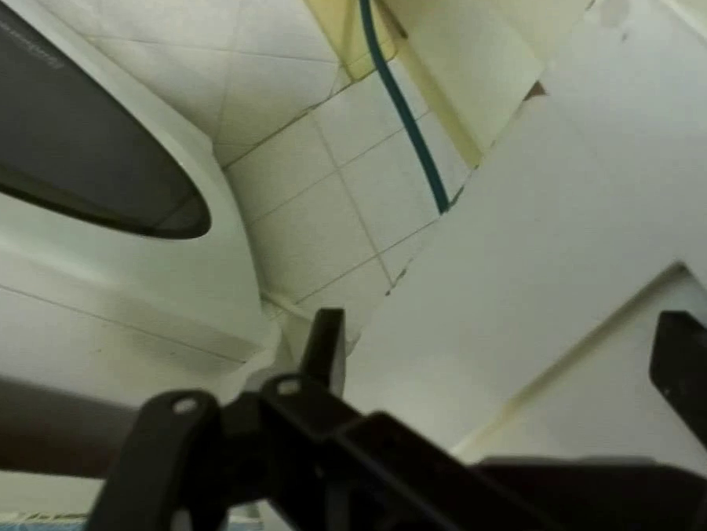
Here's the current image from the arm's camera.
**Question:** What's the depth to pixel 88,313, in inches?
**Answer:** 13.1

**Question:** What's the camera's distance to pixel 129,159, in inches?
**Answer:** 16.5

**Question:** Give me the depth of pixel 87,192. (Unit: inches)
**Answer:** 13.8

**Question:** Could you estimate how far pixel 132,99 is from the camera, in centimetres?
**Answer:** 47.2

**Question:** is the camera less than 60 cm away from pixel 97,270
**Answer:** Yes.

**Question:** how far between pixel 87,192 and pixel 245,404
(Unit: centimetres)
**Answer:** 27.8

